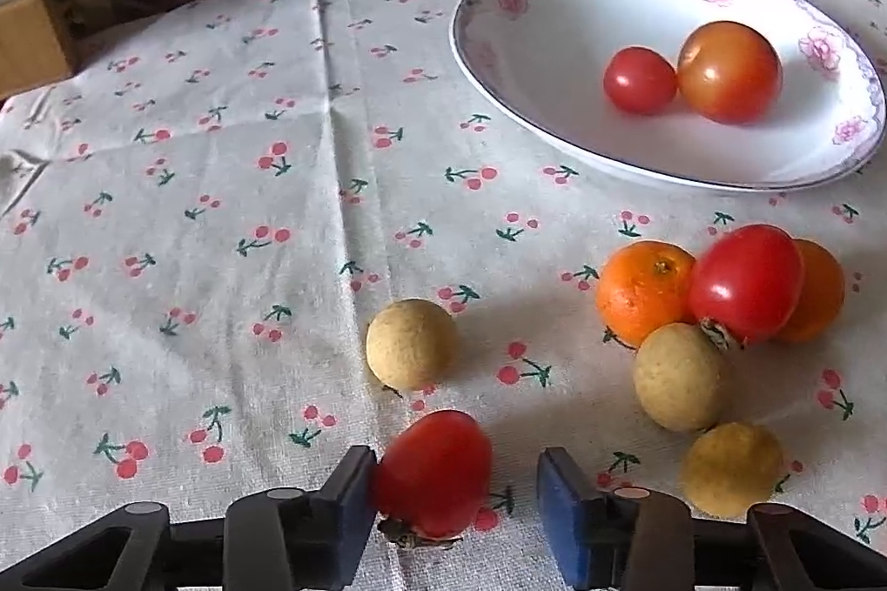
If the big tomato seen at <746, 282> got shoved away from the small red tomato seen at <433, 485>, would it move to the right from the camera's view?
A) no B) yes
B
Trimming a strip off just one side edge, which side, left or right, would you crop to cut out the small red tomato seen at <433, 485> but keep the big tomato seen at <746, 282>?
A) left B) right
A
